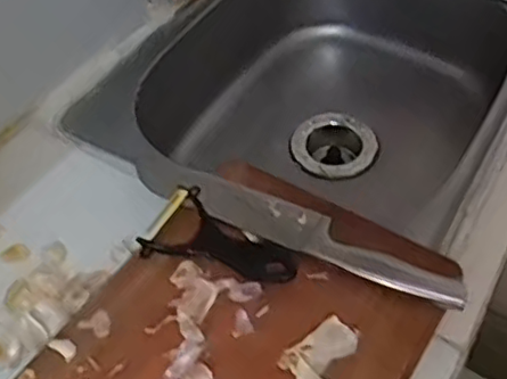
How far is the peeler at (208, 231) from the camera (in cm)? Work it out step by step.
Edge pixels: (137, 238), (296, 274)
Physical span: about 12.6 cm
Span in pixels = sqrt((296 - 137)^2 + (274 - 238)^2) = 163 px
Focal length: about 680 px
Depth = focal length * physical span / span in pixels = 680 * 12.6 / 163 = 52.6 cm
